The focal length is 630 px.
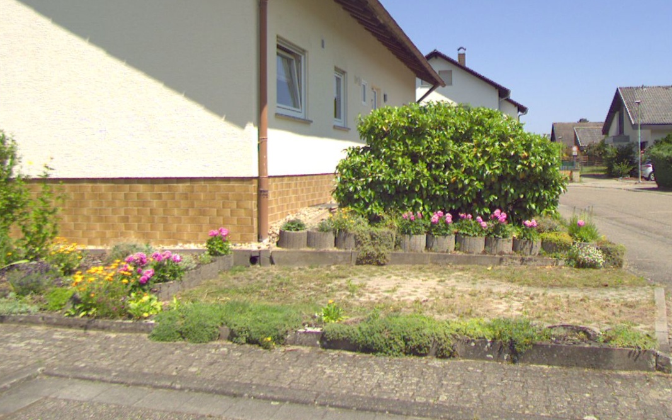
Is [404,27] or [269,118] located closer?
[269,118]

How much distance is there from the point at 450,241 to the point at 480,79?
39.3 metres

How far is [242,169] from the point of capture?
331 inches

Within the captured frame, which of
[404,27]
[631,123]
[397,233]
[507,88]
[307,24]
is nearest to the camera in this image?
[397,233]

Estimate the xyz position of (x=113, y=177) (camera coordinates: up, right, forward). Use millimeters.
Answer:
(448, -3110, 8989)

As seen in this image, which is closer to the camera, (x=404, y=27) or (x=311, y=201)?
(x=311, y=201)

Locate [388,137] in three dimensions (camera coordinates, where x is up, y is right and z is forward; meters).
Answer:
(1.02, 0.76, 9.02)

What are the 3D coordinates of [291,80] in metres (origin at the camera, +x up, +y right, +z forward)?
(2.10, -0.74, 10.47)

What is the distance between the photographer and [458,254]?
815 cm

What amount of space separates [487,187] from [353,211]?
1.92 m

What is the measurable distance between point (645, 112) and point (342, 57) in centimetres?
3965

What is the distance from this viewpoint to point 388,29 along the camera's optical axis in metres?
13.4

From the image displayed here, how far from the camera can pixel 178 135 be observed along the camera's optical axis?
865cm

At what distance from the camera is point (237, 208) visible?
8.52 meters

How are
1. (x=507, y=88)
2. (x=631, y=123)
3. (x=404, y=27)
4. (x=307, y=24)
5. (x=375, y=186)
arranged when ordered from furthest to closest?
(x=631, y=123) → (x=507, y=88) → (x=404, y=27) → (x=307, y=24) → (x=375, y=186)

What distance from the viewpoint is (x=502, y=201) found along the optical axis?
8689 millimetres

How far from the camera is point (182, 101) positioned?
28.3ft

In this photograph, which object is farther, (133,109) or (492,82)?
(492,82)

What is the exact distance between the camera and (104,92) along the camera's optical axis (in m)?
8.96

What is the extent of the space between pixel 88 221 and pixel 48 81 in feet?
6.71

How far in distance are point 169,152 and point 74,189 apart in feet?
5.28

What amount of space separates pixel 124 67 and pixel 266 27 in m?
2.13

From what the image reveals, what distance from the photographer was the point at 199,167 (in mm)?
8590
